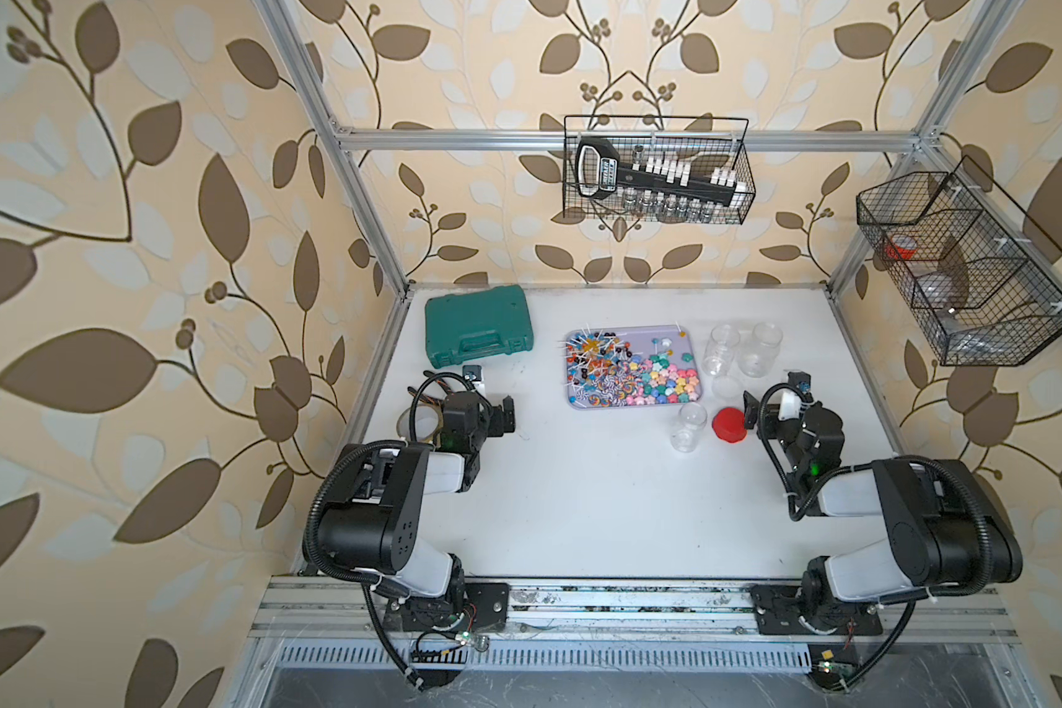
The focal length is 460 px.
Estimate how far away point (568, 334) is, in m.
1.118
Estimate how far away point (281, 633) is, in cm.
73.2
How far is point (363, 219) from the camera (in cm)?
106.7
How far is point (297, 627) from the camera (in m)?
0.739
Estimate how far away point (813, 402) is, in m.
0.779
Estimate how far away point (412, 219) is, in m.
1.102
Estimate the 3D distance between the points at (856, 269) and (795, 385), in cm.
58.3
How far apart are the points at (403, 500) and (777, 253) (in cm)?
105.1
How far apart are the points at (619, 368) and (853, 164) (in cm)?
68.2
